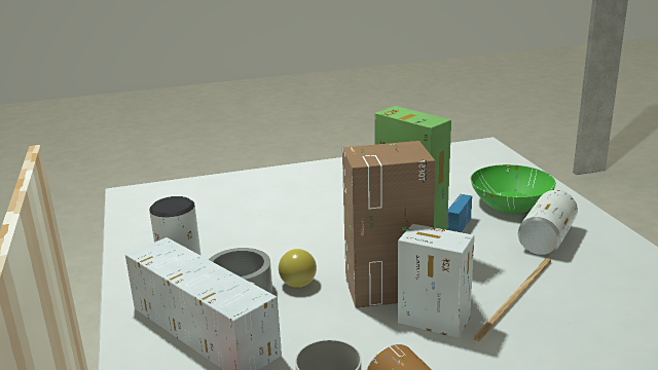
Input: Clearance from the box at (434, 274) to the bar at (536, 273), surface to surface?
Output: 1.8 centimetres
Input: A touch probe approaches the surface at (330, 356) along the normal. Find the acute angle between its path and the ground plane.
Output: 1 degree
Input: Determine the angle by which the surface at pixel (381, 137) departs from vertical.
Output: 0 degrees
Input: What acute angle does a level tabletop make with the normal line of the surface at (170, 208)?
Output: 89 degrees
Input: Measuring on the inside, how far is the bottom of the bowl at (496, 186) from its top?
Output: 4.2 centimetres
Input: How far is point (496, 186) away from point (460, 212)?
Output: 19.2 centimetres
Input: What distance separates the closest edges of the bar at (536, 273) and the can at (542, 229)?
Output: 0.8 centimetres
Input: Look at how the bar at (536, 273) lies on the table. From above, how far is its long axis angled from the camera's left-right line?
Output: 53 degrees
